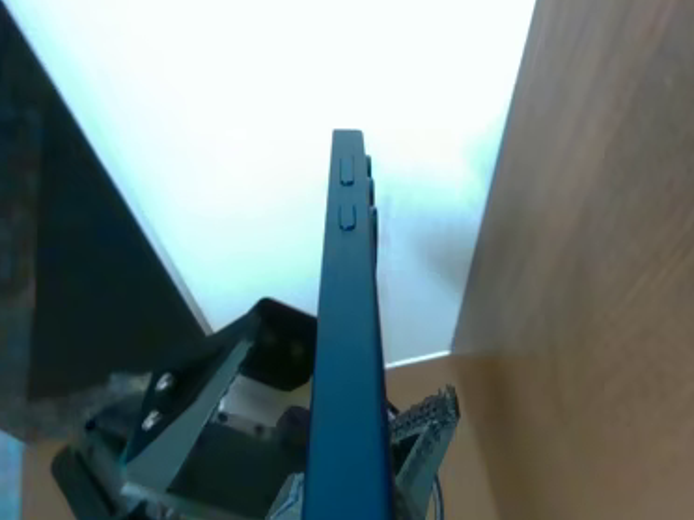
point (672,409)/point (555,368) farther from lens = point (555,368)
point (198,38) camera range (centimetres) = 47
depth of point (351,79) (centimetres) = 52
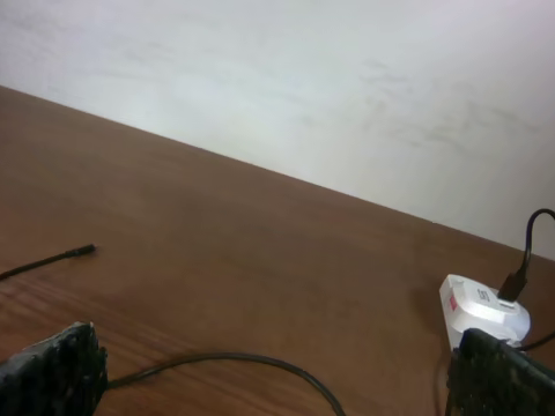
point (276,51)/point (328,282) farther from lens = point (276,51)
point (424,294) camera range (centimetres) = 43
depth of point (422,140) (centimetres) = 57
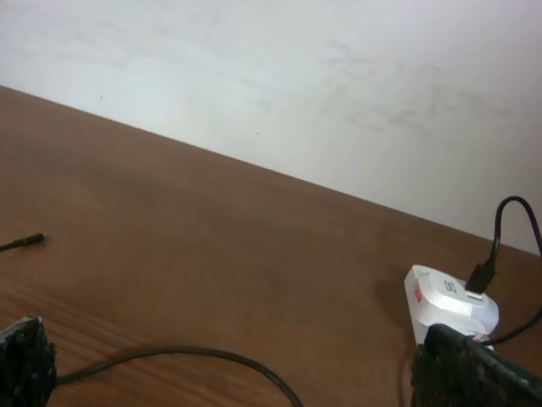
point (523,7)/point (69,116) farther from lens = point (69,116)
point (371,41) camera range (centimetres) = 54
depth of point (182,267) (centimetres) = 38
